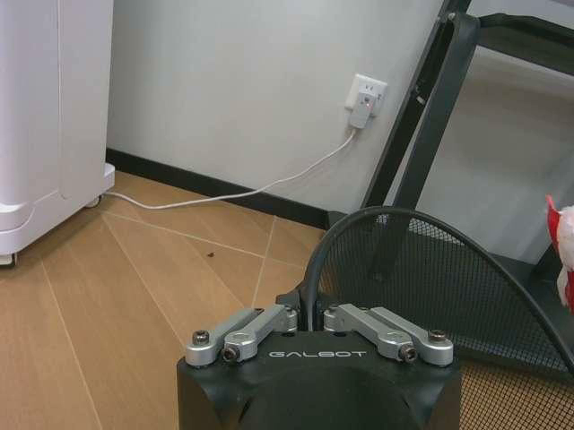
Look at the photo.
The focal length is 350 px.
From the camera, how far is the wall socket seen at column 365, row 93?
About 86.8 cm.
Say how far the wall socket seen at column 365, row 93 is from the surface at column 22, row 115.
About 69.7 cm.
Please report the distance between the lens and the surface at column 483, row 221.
About 102.0 cm.
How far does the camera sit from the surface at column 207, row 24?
About 85.5 cm.
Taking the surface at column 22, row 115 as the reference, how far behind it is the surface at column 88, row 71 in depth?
About 12.2 cm.
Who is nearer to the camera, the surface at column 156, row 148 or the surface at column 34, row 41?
The surface at column 34, row 41.
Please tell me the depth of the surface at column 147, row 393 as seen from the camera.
About 47.8 cm.
